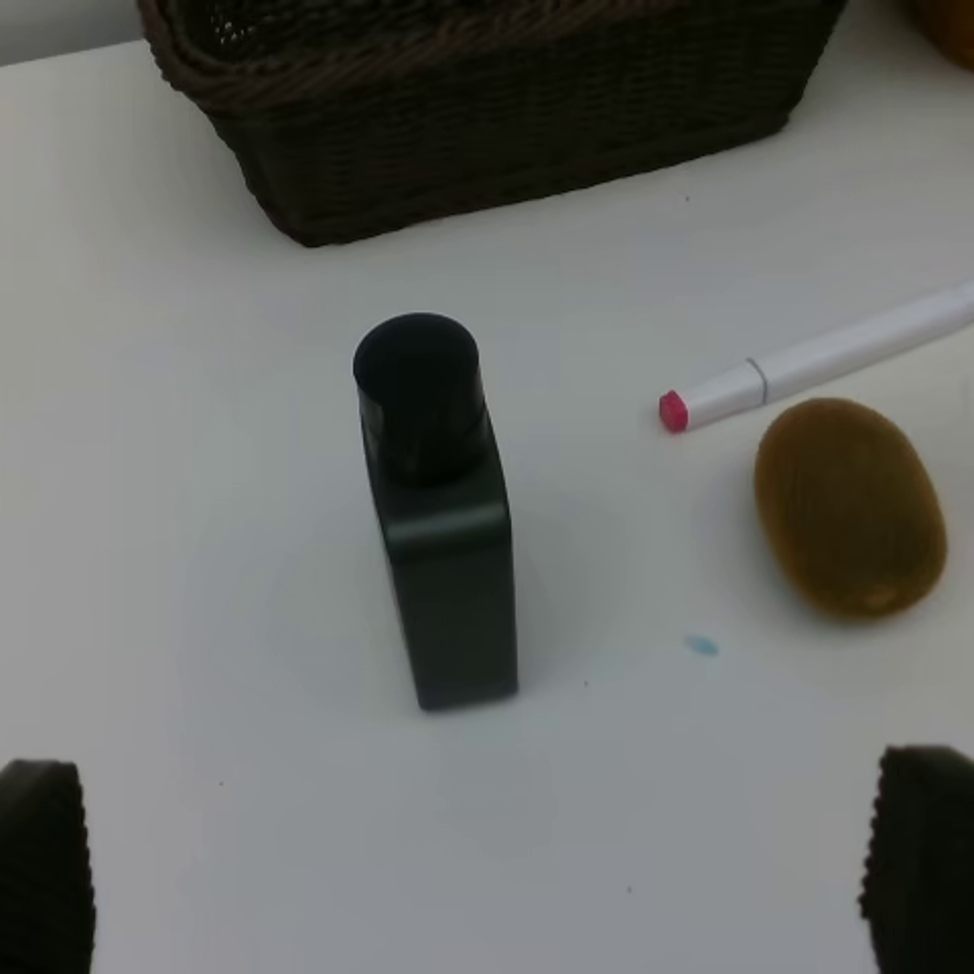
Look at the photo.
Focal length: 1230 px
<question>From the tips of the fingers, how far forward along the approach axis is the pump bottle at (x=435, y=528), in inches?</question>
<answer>7</answer>
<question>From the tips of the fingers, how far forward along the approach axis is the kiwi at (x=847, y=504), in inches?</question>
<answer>10</answer>
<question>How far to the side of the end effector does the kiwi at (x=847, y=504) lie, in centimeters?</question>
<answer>right 13</answer>
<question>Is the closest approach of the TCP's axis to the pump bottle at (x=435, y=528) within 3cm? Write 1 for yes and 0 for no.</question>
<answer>0</answer>
